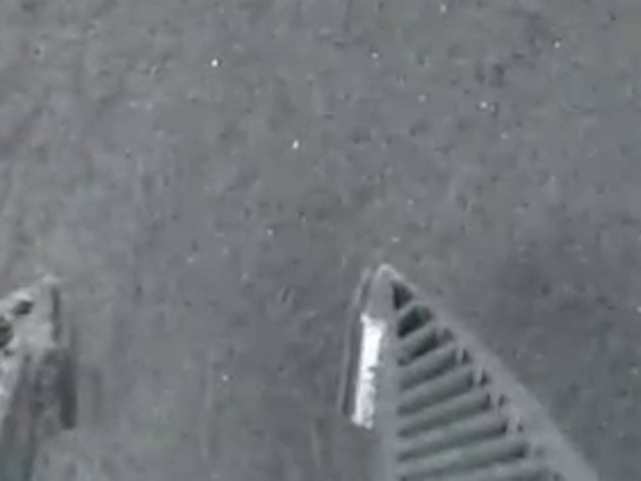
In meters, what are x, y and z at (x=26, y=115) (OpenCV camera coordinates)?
(-0.048, -0.021, 0.165)

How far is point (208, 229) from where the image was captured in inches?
6.42

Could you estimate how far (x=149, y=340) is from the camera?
15.9cm

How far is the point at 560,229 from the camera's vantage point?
165mm

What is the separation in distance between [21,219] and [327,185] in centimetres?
4.9

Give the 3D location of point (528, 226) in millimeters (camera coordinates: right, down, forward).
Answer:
(31, -2, 165)

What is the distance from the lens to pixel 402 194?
16.5 cm

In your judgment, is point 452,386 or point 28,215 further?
point 28,215

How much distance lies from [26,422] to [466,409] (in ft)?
0.15

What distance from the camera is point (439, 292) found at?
16.3cm

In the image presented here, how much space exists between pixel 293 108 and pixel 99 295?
0.142 ft

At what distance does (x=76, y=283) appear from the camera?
0.16m

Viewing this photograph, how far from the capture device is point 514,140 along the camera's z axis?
6.60 inches

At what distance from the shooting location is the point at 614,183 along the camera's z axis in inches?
6.56

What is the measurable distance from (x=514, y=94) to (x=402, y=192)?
0.02 meters

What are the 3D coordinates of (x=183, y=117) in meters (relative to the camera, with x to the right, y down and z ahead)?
(-0.022, -0.020, 0.166)

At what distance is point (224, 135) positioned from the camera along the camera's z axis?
166mm

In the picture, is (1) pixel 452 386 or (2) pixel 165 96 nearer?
(1) pixel 452 386
